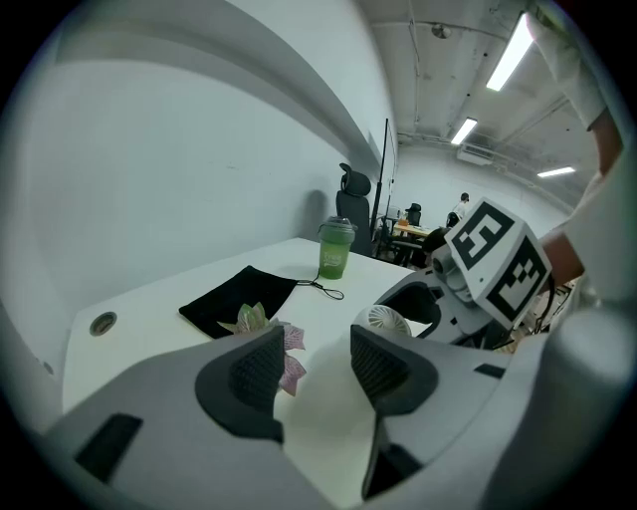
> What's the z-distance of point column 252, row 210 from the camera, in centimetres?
56.5
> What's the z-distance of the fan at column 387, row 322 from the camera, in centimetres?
16.4
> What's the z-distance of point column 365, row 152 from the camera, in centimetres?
140.5
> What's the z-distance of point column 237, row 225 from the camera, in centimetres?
52.4
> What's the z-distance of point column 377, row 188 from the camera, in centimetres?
117.0
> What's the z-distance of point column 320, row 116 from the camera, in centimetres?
74.2
